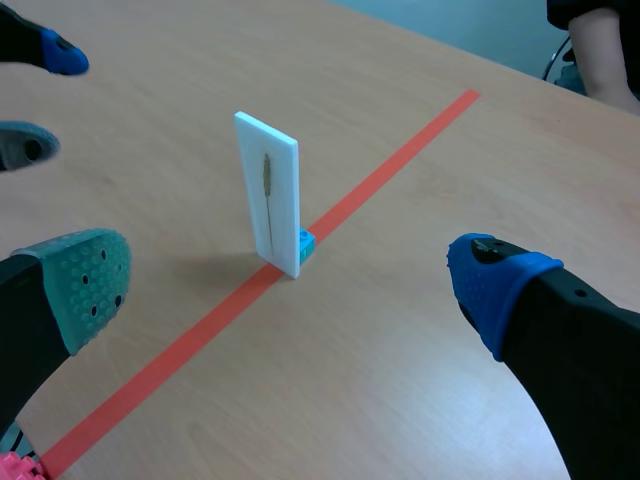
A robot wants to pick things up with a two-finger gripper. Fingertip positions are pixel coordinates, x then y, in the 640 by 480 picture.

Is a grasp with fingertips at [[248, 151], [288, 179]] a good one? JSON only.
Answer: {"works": false, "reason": "too_narrow"}

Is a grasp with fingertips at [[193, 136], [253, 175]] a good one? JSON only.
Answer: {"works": false, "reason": "slips"}

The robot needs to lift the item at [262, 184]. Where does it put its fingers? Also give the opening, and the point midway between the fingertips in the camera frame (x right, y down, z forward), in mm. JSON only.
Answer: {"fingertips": [[229, 134], [311, 200]], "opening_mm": 89, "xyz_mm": [-40, -50, 266]}

